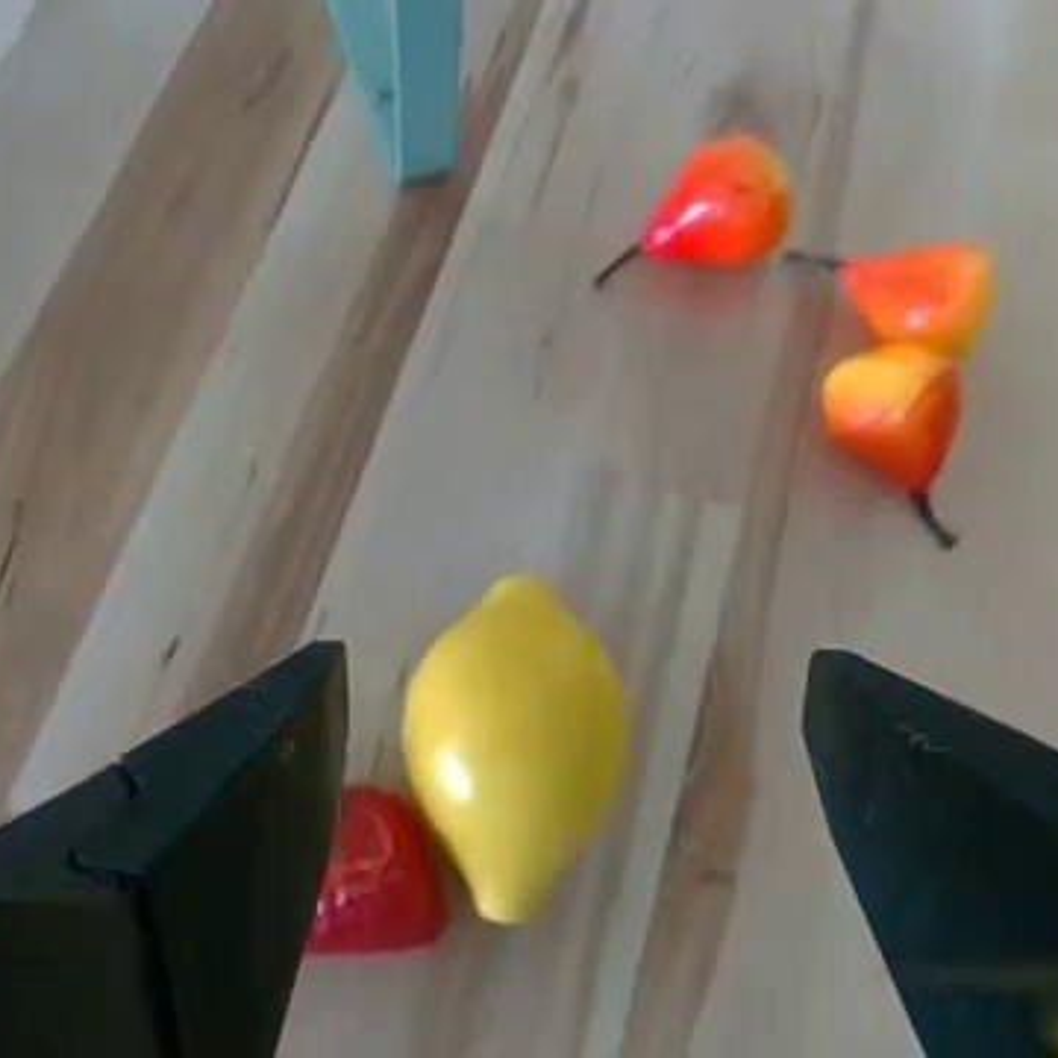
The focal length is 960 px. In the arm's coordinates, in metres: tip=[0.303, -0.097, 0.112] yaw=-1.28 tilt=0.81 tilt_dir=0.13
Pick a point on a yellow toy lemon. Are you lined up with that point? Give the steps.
Yellow toy lemon: pixel (518, 695)
Spot straight below the gripper: (493, 796)
Gap right in the picture ≈ 0.004 m
Gap up in the picture ≈ 0.018 m
Picture right, in the arm's axes = (cos(yaw), sin(yaw)) = (cos(-1.28), sin(-1.28)) = (0.287, -0.958)
Picture up, in the arm's axes = (-sin(yaw), cos(yaw)) = (0.958, 0.287)
Move = gap right × picture right + gap up × picture up = 0.004 × (0.287, -0.958) + 0.018 × (0.958, 0.287) = (0.018, 0.001) m
New position = tip + move = (0.303, -0.097) + (0.018, 0.001) = (0.321, -0.096) m
Length of the move = √(0.018² + 0.001²) = 0.018 m
Lined up (within 0.02 m)? 0.018 < 0.02, so yes
